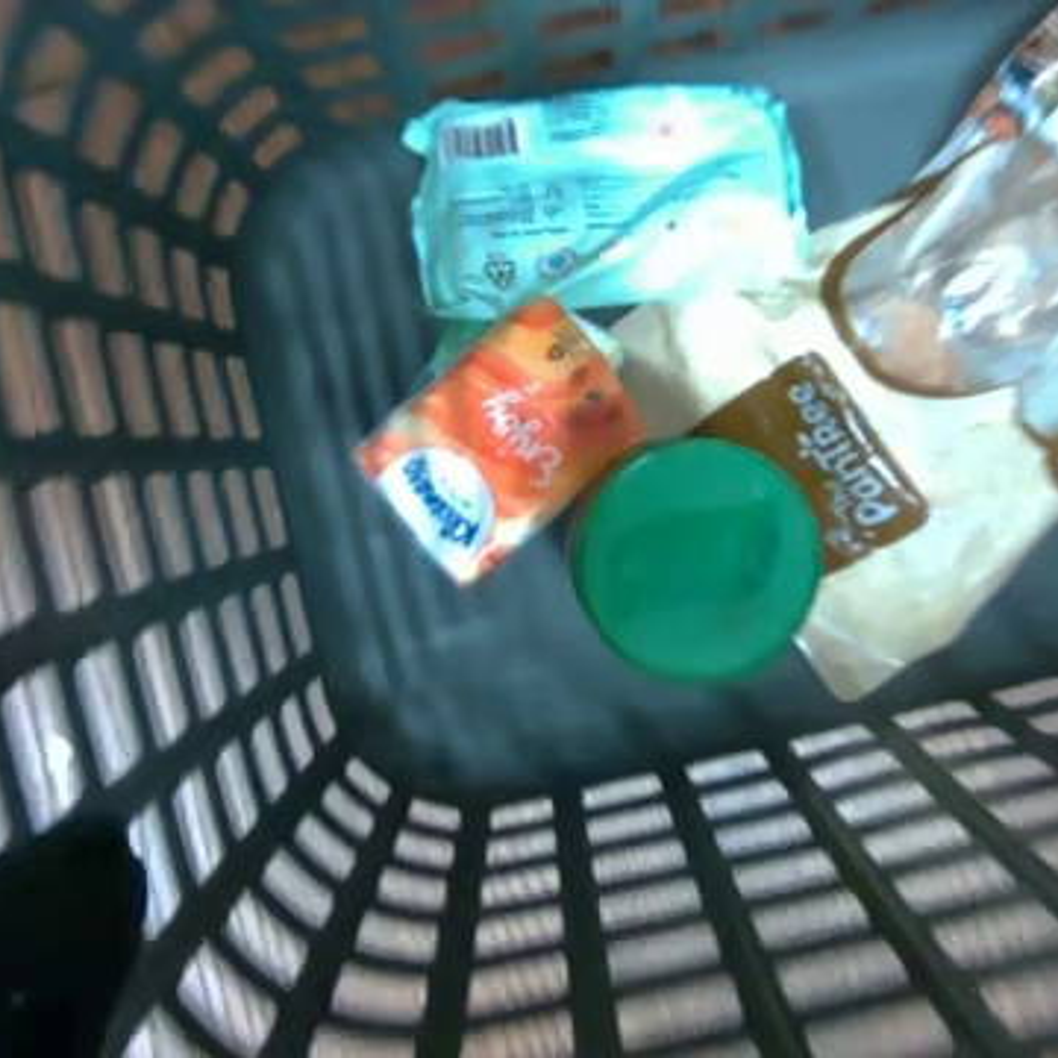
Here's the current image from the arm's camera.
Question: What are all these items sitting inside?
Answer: A dark plastic basket

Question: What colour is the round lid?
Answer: The round lid is green.

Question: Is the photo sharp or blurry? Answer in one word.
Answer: Blurry

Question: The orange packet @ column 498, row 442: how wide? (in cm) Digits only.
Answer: 5.4

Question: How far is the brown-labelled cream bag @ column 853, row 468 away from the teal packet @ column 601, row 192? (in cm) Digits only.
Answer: 12.4

